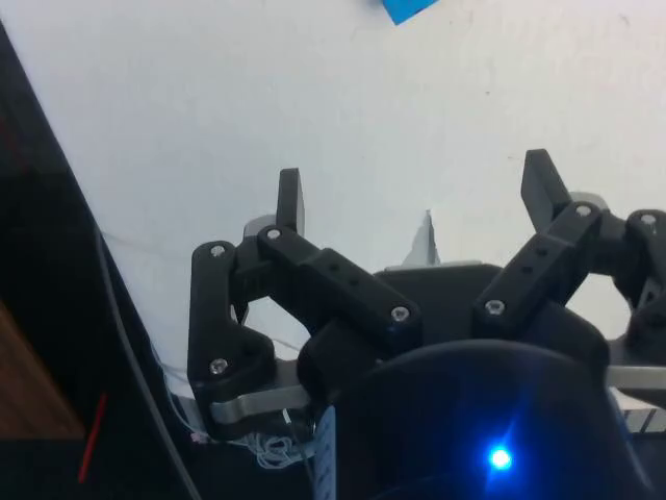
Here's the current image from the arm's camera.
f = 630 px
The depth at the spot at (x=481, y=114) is 61.3 cm.
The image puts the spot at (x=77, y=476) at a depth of 114.6 cm.
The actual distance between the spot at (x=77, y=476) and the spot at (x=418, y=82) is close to 95.2 cm.
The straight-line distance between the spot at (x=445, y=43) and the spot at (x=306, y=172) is 19.2 cm.
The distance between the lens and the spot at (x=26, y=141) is 153.4 cm.
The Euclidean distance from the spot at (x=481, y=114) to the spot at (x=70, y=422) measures 90.3 cm.
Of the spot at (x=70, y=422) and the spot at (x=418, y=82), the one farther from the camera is the spot at (x=70, y=422).
